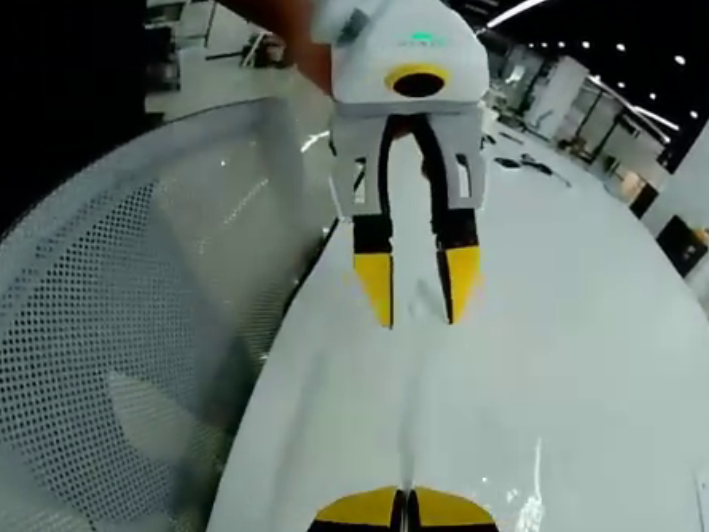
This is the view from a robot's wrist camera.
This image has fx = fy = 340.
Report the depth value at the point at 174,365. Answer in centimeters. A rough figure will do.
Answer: 19 centimeters
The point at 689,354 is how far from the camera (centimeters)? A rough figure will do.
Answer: 45 centimeters
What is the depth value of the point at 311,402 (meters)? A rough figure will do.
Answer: 0.23 meters
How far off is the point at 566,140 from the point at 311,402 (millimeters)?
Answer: 6899 millimeters
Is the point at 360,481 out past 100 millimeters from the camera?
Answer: yes
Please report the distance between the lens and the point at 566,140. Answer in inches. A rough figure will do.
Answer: 206 inches
